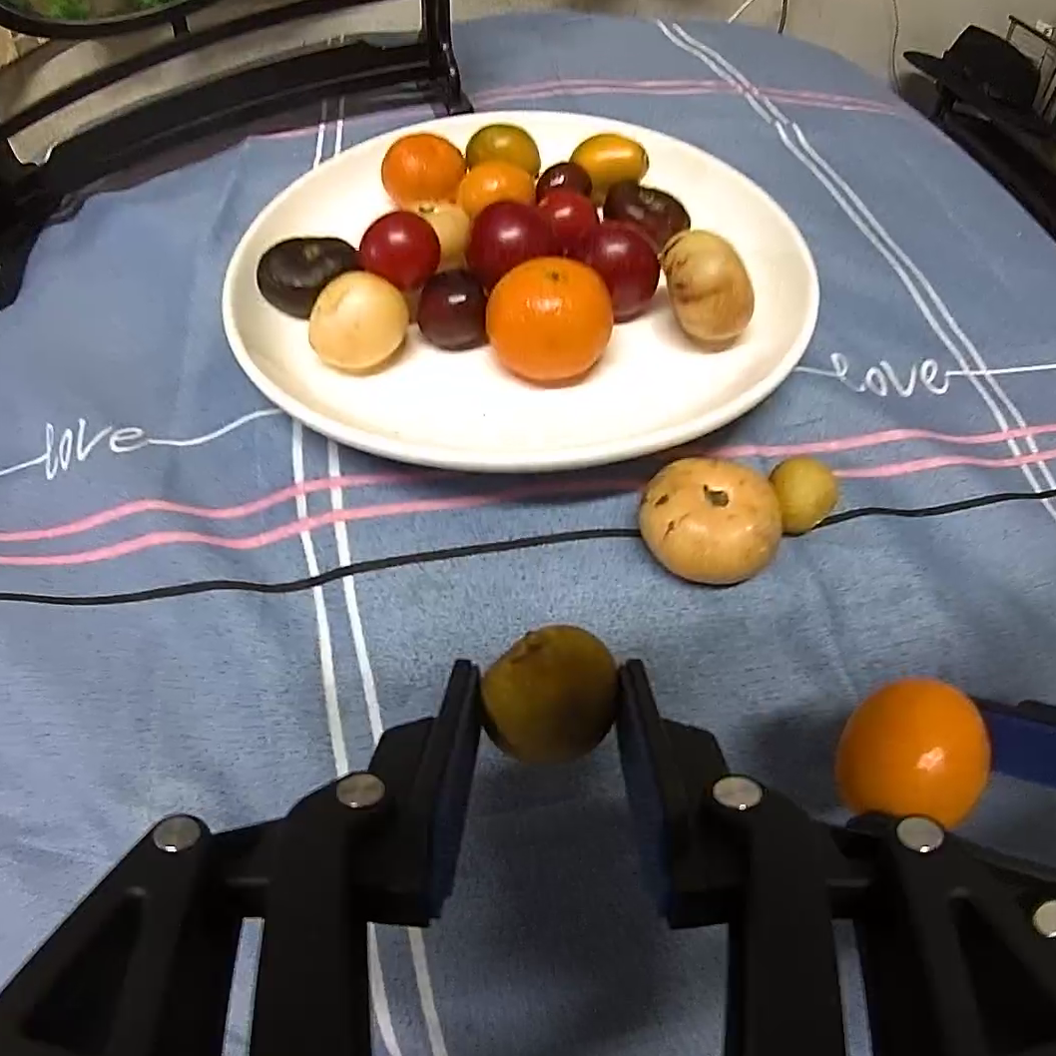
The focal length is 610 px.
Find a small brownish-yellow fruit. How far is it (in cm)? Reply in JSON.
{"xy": [547, 695], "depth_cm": 10.7}
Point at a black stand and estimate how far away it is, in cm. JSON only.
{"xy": [386, 68], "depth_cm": 33.0}
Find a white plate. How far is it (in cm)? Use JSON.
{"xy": [442, 410], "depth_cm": 22.1}
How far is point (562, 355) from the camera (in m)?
0.210
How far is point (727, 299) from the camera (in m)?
0.209
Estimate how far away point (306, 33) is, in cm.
72.2
